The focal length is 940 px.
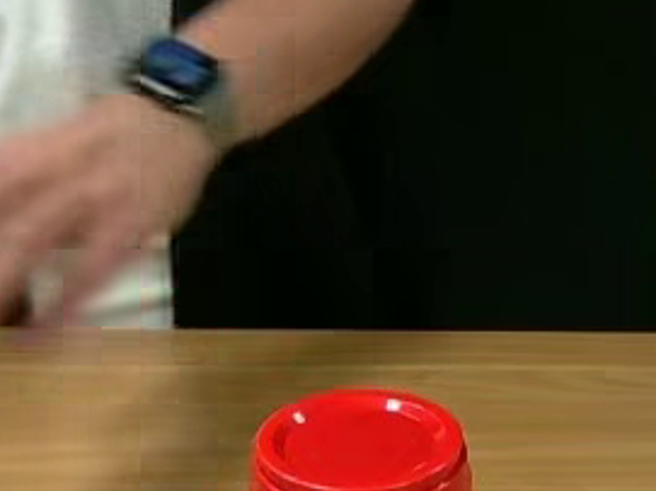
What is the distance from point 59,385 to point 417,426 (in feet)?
1.175

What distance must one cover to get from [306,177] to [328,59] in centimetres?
13.8

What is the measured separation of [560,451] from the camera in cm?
47.6

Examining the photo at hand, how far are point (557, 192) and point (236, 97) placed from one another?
1.440ft

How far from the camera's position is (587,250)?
0.886m

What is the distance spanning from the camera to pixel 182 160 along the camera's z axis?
1.542ft

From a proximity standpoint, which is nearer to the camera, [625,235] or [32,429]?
[32,429]

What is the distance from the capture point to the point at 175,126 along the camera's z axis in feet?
1.561

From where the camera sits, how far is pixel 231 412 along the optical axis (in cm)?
53.5

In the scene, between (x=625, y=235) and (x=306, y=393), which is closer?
(x=306, y=393)

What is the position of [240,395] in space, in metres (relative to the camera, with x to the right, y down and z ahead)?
(-0.050, 0.089, 0.555)

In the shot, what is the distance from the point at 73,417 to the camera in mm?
541

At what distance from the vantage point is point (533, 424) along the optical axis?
50.4 centimetres

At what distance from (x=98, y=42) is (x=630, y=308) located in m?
0.551

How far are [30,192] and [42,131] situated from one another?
3.9 cm

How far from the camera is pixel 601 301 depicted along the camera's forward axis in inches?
35.54

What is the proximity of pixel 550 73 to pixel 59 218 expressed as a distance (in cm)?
53.9

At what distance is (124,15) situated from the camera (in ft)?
2.085

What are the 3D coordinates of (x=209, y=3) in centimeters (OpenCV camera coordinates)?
(-7.3, -15.2, 63.7)

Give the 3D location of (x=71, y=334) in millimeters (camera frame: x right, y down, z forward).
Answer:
(-172, 63, 657)
